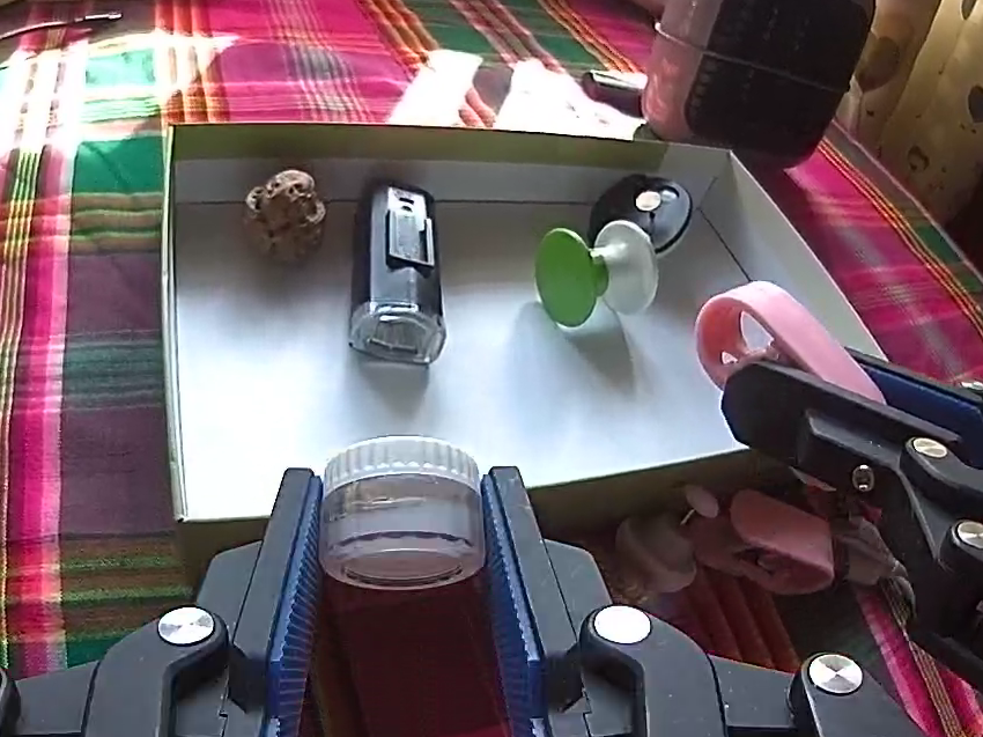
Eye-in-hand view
### Turn the photo upside down with a half-turn. Is the green-and-white spool then to the right or left of the brown nut-like ball?
(A) left (B) right
A

### Which side of the green-and-white spool is the inner side, facing the brown nut-like ball, in the image, left or right?
(A) left (B) right
A

